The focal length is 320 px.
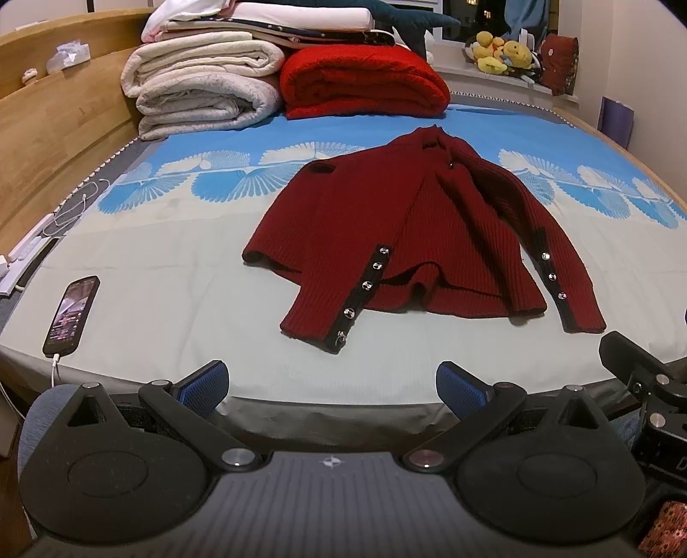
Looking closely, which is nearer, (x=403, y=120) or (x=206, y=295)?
(x=206, y=295)

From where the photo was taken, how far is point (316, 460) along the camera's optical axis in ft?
0.196

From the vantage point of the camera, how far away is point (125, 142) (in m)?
0.932

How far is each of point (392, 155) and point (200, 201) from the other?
415 mm

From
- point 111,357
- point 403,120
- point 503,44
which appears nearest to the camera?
point 111,357

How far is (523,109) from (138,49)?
1.702m

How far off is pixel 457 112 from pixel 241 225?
39.75 inches

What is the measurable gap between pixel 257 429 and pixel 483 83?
171.8 centimetres

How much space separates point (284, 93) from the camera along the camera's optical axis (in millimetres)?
914

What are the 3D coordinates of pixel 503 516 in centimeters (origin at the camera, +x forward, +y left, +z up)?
(3.8, -2.9, -4.0)

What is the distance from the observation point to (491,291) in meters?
0.376

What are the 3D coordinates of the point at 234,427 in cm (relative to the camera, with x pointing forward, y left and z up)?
(31.2, 10.9, -15.4)

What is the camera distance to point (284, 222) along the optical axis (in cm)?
48.3

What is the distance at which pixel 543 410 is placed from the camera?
0.076 metres

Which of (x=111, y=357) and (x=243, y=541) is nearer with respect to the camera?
(x=243, y=541)

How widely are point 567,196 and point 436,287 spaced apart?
1.703 feet

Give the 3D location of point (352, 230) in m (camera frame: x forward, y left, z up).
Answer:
(0.462, -0.026, 0.083)

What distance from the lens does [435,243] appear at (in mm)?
417

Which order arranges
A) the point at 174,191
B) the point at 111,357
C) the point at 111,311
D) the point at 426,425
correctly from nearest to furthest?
1. the point at 426,425
2. the point at 111,357
3. the point at 111,311
4. the point at 174,191

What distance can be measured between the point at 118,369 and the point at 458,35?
2.654 metres

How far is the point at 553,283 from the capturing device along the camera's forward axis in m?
0.381

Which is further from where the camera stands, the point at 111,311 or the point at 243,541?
the point at 111,311

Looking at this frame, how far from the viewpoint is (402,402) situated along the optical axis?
29.5 cm
